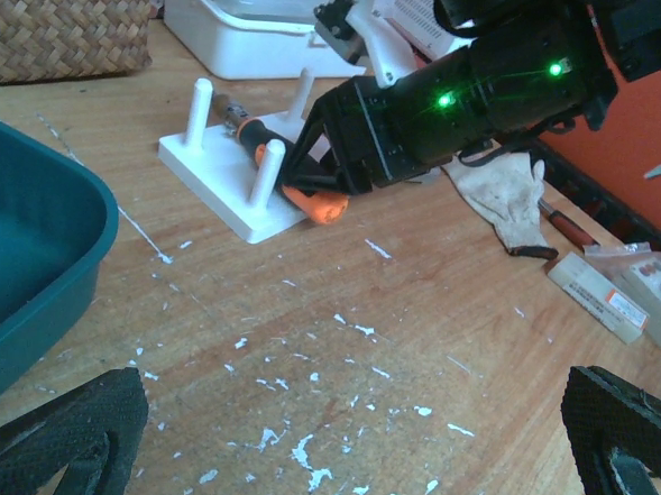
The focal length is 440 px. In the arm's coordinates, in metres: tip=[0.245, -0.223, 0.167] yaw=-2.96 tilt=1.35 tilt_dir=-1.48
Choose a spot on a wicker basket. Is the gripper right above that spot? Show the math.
Wicker basket: at (52, 27)
Where the gripper would land: below the picture
Gap right in the picture ~ -0.219 m
Gap up in the picture ~ 0.306 m
Picture right, in the arm's axes = (cos(yaw), sin(yaw)) = (cos(-2.96), sin(-2.96)) = (-0.984, -0.181)
Picture up, in the arm's axes = (-sin(yaw), cos(yaw)) = (0.181, -0.984)
Move = gap right * picture right + gap up * picture up = -0.219 * (-0.984, -0.181) + 0.306 * (0.181, -0.984) = (0.271, -0.261) m
New position = tip + move = (0.245, -0.223) + (0.271, -0.261) = (0.516, -0.484) m
Distance to move = sqrt(0.271**2 + (-0.261)**2) = 0.376 m
Lined up (within 0.02 m)? 0.376 >= 0.02, so no
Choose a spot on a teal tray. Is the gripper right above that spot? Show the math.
Teal tray: at (48, 211)
Where the gripper would land: below the picture
Gap right in the picture ~ -0.139 m
Gap up in the picture ~ 0.141 m
Picture right, in the arm's axes = (cos(yaw), sin(yaw)) = (cos(-2.96), sin(-2.96)) = (-0.984, -0.181)
Picture up, in the arm's axes = (-sin(yaw), cos(yaw)) = (0.181, -0.984)
Move = gap right * picture right + gap up * picture up = -0.139 * (-0.984, -0.181) + 0.141 * (0.181, -0.984) = (0.162, -0.114) m
New position = tip + move = (0.245, -0.223) + (0.162, -0.114) = (0.407, -0.337) m
Distance to move = sqrt(0.162**2 + (-0.114)**2) = 0.198 m
Lined up (within 0.02 m)? 0.198 >= 0.02, so no
